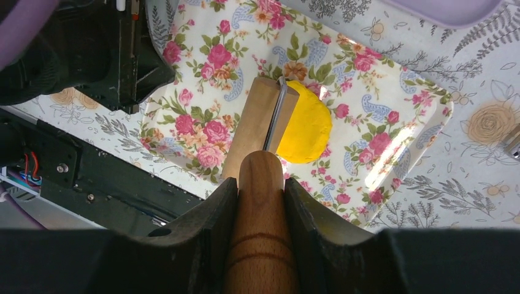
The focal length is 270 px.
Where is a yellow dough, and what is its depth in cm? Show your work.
Pixel: (302, 146)
Edges: (300, 162), (311, 92)
Apparent size = sqrt((311 - 300)**2 + (162 - 92)**2) = 71 px
Real size ~ 7.8 cm
Depth = focal length * real size / apparent size = 270 * 7.8 / 71 = 29.7 cm
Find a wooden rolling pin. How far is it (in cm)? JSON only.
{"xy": [260, 263], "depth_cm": 9.1}
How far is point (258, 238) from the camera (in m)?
0.10
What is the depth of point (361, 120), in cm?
28.9
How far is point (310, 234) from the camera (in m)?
0.07
